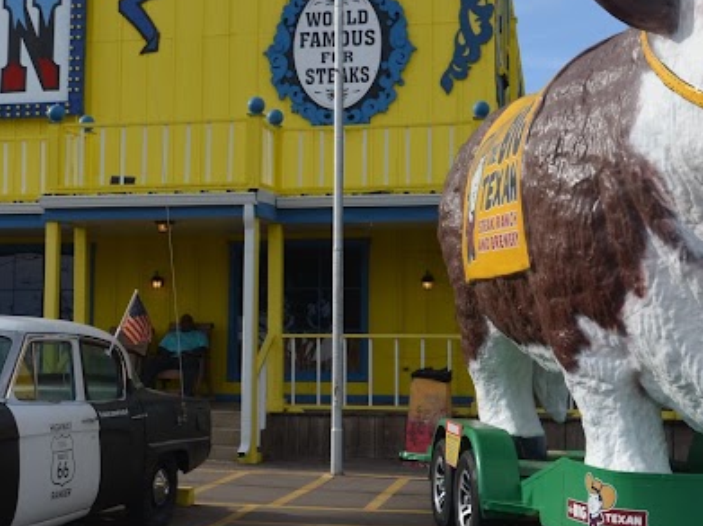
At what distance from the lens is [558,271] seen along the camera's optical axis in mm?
5966

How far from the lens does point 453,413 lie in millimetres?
12966

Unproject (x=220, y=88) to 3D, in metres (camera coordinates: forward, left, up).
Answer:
(15.46, 1.82, 2.42)

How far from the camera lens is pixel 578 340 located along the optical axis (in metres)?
5.92

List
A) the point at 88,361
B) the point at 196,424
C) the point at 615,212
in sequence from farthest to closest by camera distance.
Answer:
the point at 196,424
the point at 88,361
the point at 615,212

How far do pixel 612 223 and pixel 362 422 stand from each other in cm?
795

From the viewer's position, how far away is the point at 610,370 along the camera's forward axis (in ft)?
19.0

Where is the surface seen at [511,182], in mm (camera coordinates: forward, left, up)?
(6596, -922, 470)

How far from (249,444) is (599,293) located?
7.41 meters

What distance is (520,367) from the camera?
8091 millimetres

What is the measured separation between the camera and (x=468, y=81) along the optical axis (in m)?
15.0

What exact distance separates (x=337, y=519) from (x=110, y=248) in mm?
7898

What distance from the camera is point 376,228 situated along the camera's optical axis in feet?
49.3

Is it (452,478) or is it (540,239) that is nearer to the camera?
(540,239)

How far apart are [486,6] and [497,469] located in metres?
9.23

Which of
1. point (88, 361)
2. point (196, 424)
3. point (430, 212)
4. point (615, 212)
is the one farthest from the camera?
point (430, 212)

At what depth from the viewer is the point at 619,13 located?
5151 mm

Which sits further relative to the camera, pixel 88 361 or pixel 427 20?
pixel 427 20

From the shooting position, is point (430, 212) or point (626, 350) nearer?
point (626, 350)

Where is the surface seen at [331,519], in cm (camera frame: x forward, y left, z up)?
(888, 16, -201)

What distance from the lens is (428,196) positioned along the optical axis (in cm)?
1310

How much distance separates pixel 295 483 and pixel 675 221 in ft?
21.2

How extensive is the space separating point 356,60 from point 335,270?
4098 millimetres
